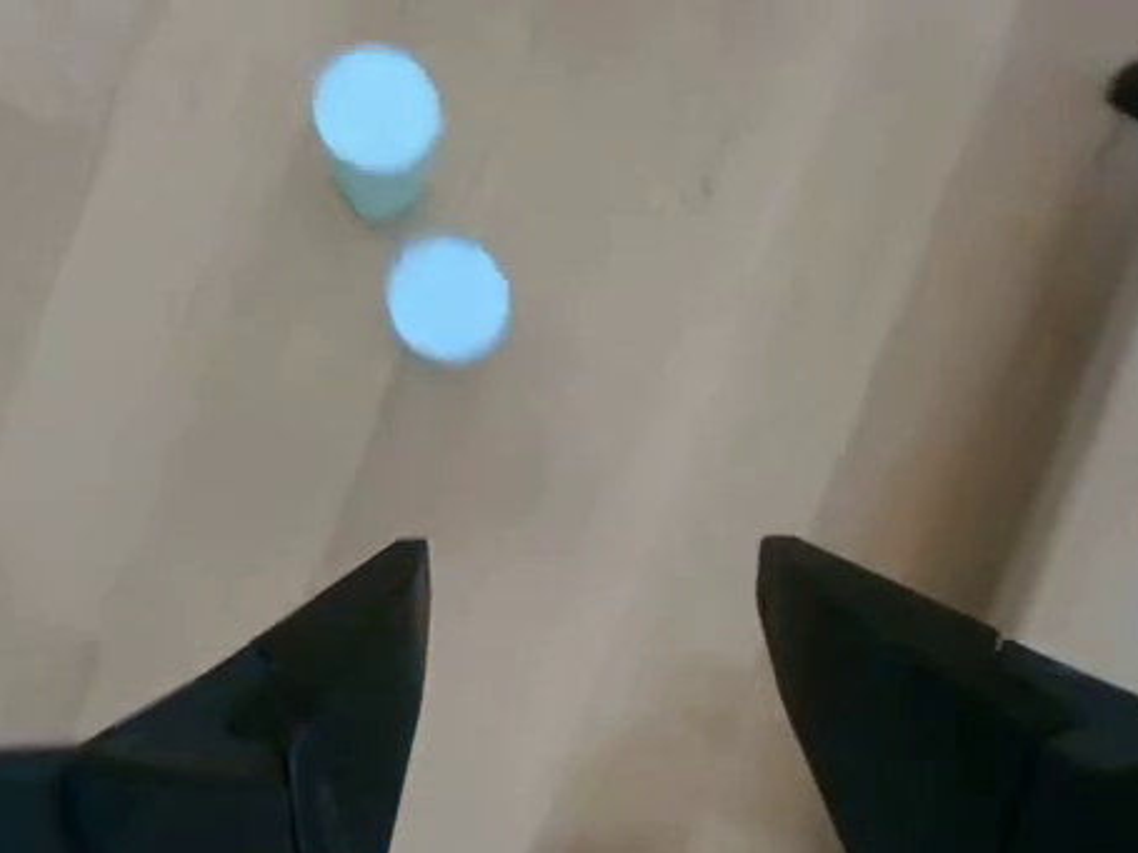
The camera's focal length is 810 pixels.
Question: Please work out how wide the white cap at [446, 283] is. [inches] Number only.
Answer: 1.0

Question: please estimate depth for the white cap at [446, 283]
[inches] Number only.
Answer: 6.9

